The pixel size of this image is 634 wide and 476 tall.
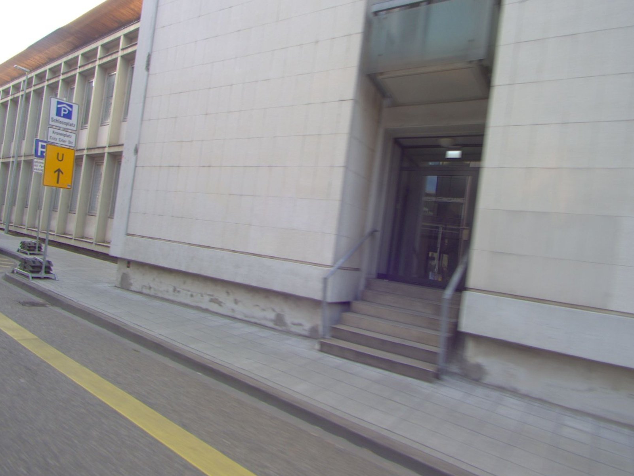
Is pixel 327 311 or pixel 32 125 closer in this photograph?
pixel 327 311

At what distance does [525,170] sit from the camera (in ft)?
15.7

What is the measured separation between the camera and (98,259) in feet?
47.8

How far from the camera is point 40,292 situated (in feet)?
24.8

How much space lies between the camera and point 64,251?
15817 mm

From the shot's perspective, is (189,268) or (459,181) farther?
(459,181)

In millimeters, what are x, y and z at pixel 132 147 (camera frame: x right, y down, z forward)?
(-4184, -1973, 8906)

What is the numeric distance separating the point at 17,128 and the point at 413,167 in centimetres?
2461

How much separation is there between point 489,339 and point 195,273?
5192mm

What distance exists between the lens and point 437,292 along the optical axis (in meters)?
6.20

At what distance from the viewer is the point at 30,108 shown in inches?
840

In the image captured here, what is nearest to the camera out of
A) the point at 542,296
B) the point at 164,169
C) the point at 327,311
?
the point at 542,296

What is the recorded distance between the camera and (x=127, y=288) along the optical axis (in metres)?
8.74

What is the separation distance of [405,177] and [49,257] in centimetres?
1202

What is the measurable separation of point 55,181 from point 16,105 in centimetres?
2080

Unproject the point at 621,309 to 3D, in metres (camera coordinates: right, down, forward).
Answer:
(3.25, 0.73, 4.19)

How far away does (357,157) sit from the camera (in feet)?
21.0

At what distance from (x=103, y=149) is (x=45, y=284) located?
8892 millimetres

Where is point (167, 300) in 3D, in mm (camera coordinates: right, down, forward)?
(-3094, 1240, 8019)

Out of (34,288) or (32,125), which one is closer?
(34,288)

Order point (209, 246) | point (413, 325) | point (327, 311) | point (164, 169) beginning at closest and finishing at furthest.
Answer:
1. point (413, 325)
2. point (327, 311)
3. point (209, 246)
4. point (164, 169)

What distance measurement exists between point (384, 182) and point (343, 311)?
242 centimetres

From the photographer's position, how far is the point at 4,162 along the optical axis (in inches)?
907
